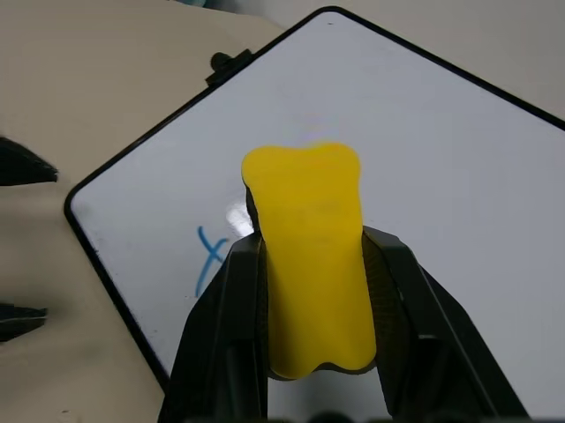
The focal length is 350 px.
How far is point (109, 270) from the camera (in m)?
0.163
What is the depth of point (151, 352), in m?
0.146
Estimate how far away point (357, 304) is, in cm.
8.7
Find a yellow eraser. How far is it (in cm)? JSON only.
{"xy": [305, 189], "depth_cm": 10.1}
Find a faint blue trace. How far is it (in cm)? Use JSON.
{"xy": [213, 250], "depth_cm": 16.1}
